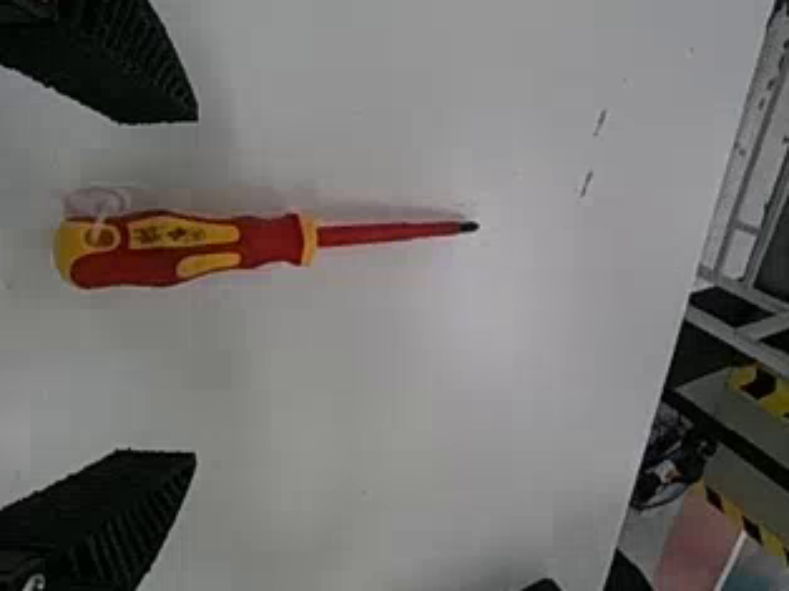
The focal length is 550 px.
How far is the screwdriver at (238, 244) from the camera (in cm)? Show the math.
True size ≈ 16.9 cm
Edges: (56, 251), (430, 237)
Size in pixels = √((430 - 56)² + (251 - 237)²) = 374 px
Depth = focal length × true size / size in pixels = 550 × 16.9 / 374 = 24.9 cm
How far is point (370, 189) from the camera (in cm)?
27.2
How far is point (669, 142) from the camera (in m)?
0.36
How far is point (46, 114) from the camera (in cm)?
19.7
